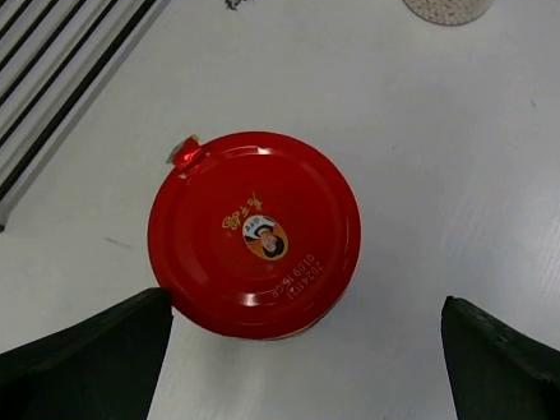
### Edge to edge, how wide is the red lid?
Roughly 2.5 inches

